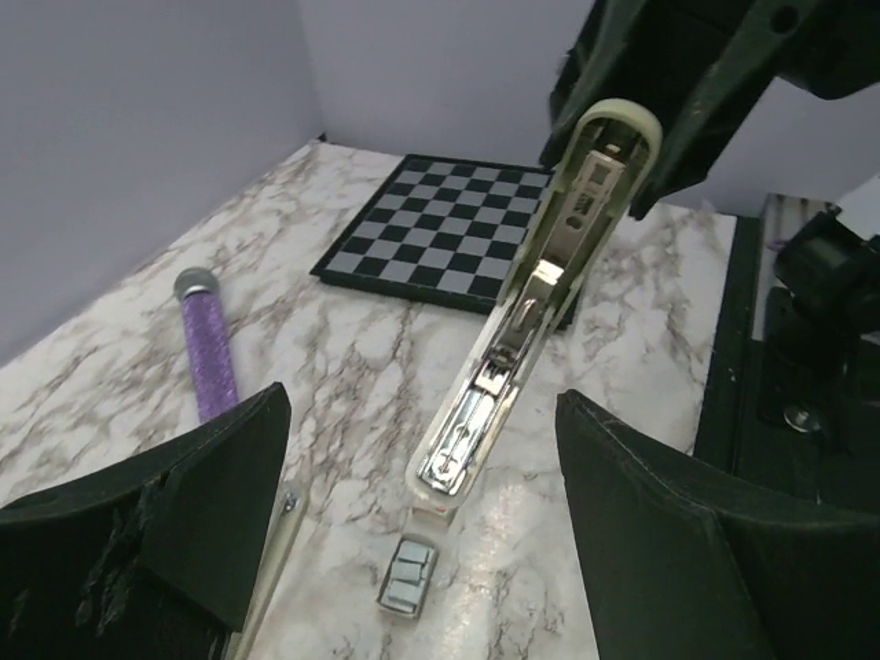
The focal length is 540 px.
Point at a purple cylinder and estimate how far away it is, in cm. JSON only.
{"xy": [197, 288], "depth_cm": 61.1}
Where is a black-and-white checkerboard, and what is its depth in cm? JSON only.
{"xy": [435, 239], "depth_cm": 68.7}
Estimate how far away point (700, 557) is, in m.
0.067
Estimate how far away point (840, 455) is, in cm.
45.9
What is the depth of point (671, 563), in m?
0.075
